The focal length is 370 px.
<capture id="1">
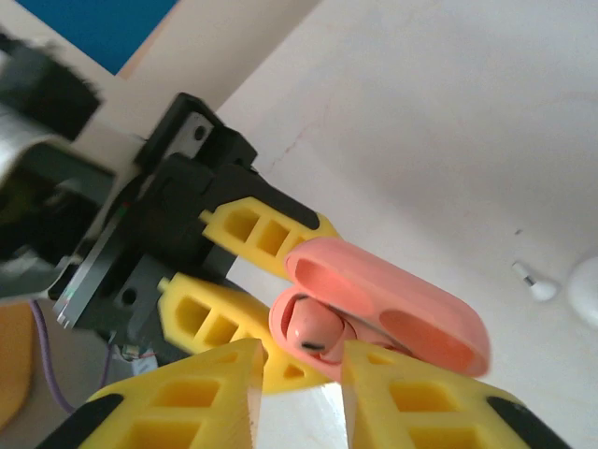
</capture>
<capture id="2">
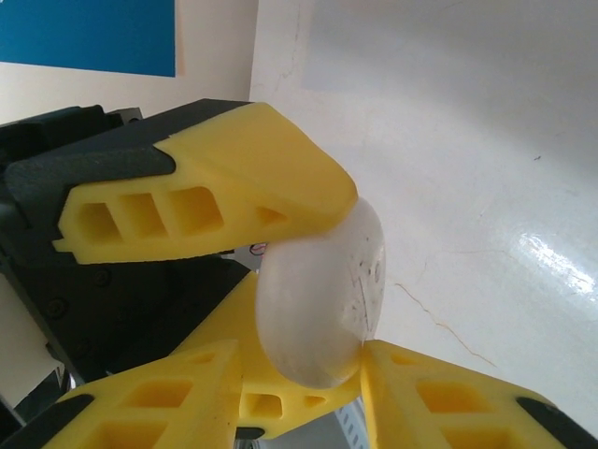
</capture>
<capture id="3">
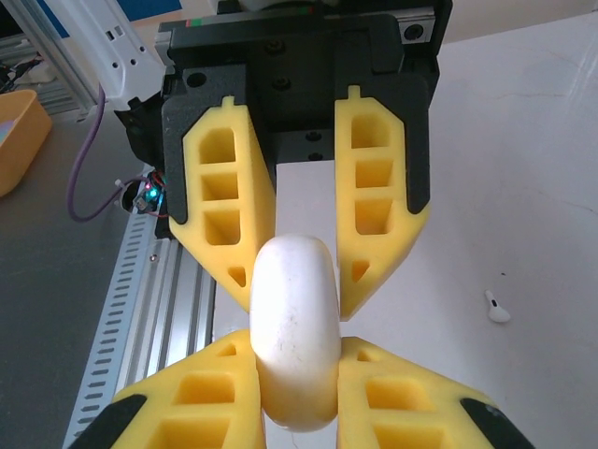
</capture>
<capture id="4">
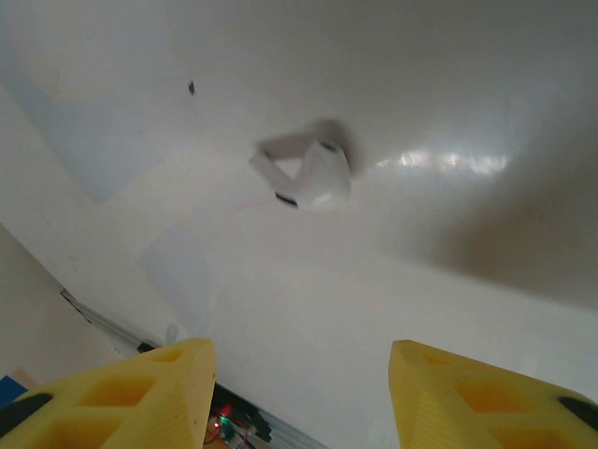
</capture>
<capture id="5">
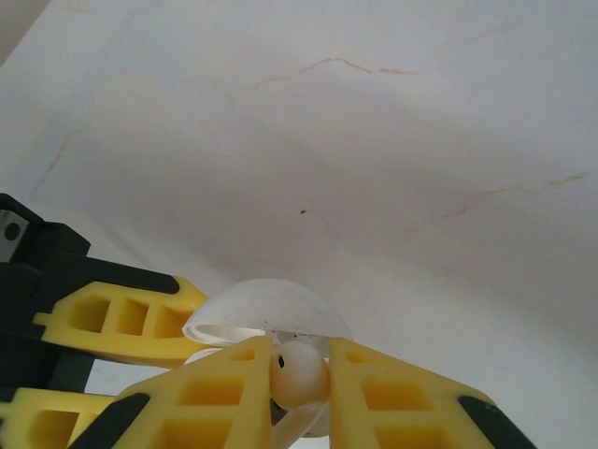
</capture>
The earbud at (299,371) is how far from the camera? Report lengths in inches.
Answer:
3.3 inches
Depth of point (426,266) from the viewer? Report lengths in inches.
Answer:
8.8 inches
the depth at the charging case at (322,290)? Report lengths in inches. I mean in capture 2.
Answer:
2.9 inches
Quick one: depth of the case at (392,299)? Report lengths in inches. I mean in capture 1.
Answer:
3.6 inches
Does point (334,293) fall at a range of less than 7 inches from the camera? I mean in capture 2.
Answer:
yes
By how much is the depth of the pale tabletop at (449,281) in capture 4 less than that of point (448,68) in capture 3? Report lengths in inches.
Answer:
19.5 inches
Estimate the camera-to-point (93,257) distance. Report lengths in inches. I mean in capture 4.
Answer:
12.0 inches
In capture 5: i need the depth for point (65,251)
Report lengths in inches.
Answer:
5.7 inches
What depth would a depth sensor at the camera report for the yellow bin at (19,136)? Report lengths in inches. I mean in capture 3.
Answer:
23.8 inches
